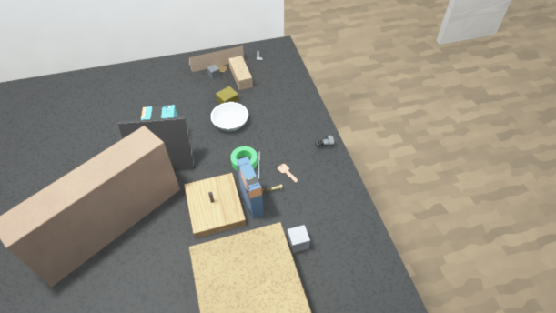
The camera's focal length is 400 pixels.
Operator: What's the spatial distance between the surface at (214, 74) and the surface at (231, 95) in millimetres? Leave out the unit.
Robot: 100
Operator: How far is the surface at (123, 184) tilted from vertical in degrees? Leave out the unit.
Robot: 0
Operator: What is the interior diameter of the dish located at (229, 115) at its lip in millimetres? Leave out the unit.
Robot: 71
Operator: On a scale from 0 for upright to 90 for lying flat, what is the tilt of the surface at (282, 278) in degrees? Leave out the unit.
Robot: 90
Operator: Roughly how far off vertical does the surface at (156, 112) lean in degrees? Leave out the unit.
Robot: 90
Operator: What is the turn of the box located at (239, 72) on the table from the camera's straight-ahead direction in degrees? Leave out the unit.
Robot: 18
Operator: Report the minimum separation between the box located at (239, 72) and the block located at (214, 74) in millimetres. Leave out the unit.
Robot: 29
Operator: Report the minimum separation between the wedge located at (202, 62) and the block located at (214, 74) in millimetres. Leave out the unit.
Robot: 18
